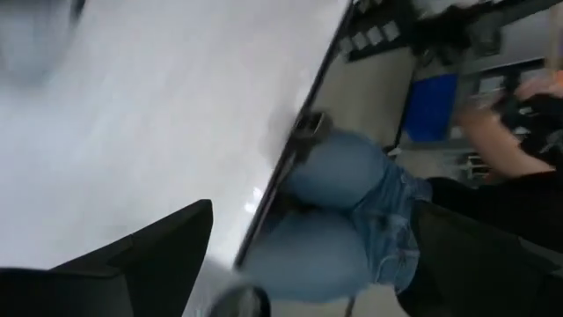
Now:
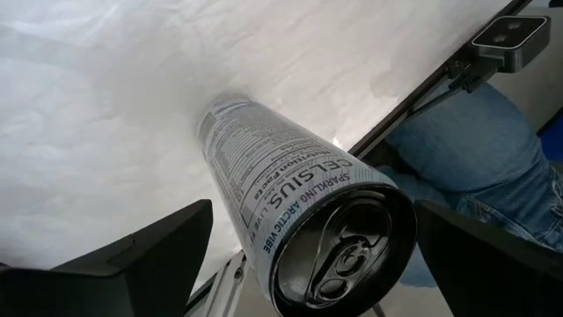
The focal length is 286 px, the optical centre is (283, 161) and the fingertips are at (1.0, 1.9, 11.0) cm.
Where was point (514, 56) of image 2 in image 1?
[317, 137]
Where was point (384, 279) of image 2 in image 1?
out of view
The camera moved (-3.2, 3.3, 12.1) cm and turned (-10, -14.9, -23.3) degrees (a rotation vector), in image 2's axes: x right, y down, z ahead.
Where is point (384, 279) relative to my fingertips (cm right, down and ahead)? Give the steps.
In image 1: out of view, so can't triangulate
Depth ≈ 10.6 cm
Right of the camera = (x − centre x) × depth ÷ focal length = (384 − 283) × 10.6 ÷ 286 = 3.7 cm
Down from the camera = (y − centre y) × depth ÷ focal length = (279 − 161) × 10.6 ÷ 286 = 4.4 cm
Offset = (right, down, depth) − fingertips = (3.7, 4.4, 10.6) − (1.0, 1.9, 11.0) = (2.7, 2.5, -0.4) cm
If I closed now, would that point be between the fingertips? no
